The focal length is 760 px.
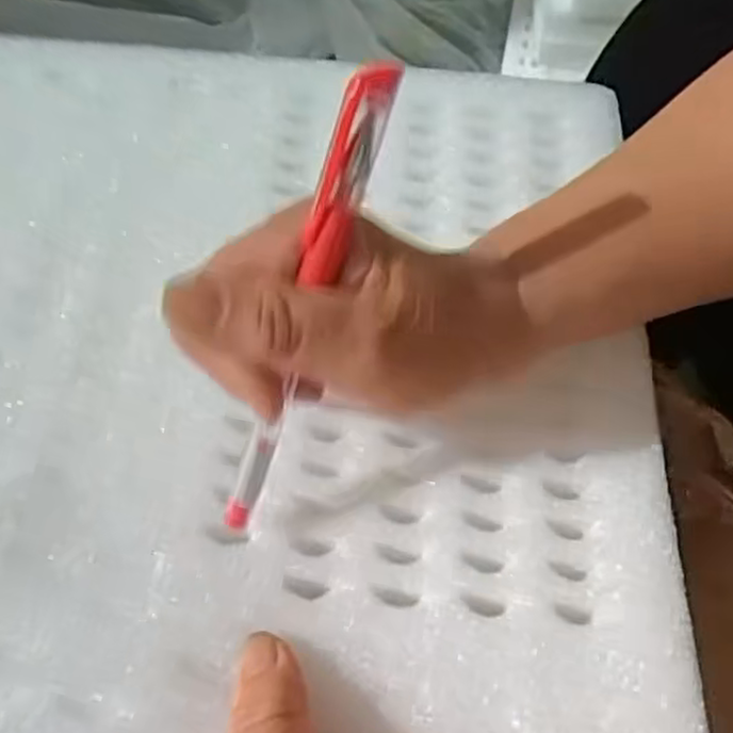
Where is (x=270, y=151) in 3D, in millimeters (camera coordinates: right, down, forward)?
(-46, -102, 361)

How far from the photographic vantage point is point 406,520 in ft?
0.890

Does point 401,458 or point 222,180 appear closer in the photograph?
point 401,458

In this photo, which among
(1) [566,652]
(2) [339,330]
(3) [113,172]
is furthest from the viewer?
(3) [113,172]

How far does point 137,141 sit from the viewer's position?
1.172 feet

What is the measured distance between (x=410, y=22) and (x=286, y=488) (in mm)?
827

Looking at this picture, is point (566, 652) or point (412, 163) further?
point (412, 163)

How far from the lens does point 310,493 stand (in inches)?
10.78

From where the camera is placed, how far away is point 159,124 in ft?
1.194

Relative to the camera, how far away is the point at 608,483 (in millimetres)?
279

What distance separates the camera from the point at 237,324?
0.205 meters

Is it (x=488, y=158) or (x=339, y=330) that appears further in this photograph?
(x=488, y=158)

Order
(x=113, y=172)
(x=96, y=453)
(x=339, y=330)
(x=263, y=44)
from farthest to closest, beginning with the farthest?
1. (x=263, y=44)
2. (x=113, y=172)
3. (x=96, y=453)
4. (x=339, y=330)

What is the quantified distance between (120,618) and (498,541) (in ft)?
0.421

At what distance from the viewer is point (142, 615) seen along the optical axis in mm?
242

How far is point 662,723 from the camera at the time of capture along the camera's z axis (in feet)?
0.766

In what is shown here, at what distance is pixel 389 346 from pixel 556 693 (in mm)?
123

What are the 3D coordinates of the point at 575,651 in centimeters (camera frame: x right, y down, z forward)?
(6.8, 9.2, 24.6)

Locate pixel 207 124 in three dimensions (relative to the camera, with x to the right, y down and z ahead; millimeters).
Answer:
(-77, -117, 367)

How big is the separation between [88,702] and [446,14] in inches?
37.55

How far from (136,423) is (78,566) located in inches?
2.18

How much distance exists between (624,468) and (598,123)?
0.598 feet

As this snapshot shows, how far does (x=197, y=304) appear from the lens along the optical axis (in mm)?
203
